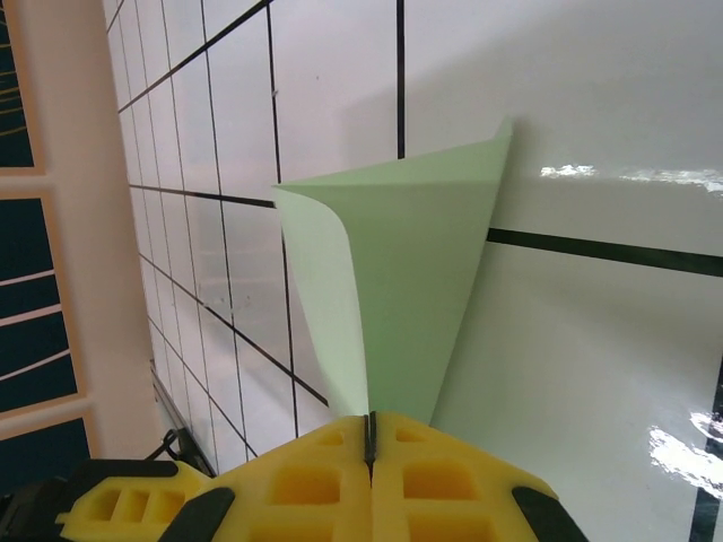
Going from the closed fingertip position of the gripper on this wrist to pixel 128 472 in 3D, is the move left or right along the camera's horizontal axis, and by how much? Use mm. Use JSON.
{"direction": "left", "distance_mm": 86}

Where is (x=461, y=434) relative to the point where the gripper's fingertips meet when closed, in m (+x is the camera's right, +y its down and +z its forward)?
(0.033, 0.020, 0.060)

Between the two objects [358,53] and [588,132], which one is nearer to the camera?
[588,132]

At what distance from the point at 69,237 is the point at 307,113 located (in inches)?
23.78

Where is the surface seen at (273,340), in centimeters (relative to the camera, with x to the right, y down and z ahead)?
(-5.5, 4.1, 28.0)

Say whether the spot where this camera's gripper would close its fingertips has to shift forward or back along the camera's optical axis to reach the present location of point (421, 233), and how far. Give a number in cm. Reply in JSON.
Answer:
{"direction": "forward", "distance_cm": 2.4}

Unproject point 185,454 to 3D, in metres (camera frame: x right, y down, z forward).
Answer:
(-0.218, 0.223, 0.552)

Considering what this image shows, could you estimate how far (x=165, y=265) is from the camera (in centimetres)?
51.9

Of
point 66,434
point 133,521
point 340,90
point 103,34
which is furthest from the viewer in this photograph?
point 66,434

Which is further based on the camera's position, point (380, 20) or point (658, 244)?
point (380, 20)

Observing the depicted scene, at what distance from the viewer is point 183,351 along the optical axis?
1.684 ft

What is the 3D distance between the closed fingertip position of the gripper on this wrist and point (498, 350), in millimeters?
58

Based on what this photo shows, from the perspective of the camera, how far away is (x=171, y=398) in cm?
64.2

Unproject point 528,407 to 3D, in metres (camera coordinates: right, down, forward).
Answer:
(0.048, 0.038, 0.129)

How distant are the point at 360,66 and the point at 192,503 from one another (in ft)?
0.503

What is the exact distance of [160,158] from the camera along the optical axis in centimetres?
45.2

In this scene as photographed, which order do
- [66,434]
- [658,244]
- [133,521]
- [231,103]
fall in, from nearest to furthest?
[658,244] < [133,521] < [231,103] < [66,434]

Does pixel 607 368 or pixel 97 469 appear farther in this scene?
pixel 97 469

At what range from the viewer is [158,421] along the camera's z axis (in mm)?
780

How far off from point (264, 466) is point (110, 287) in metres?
0.726

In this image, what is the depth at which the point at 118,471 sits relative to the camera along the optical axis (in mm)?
160

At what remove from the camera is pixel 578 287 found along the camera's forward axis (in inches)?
4.33

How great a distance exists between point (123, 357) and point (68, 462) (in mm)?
189

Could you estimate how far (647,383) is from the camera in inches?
3.94

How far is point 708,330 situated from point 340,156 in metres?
0.139

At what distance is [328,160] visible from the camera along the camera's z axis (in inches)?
7.66

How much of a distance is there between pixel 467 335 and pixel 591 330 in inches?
1.64
